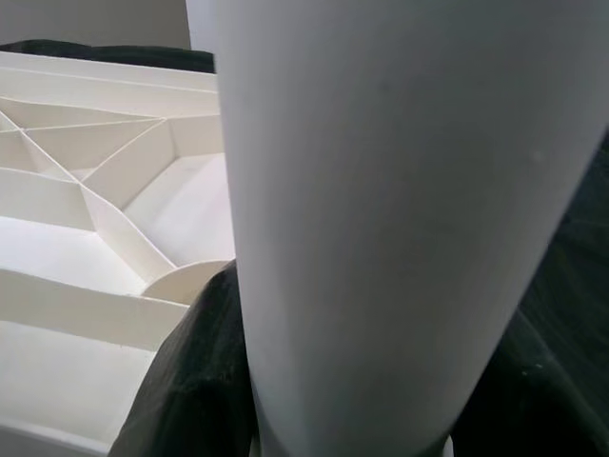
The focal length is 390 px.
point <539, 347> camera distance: 6.0 cm
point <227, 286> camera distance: 7.0 cm
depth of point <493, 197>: 4.7 cm
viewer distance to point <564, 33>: 3.8 cm
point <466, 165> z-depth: 4.4 cm
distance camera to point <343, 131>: 4.3 cm
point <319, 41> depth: 4.0 cm
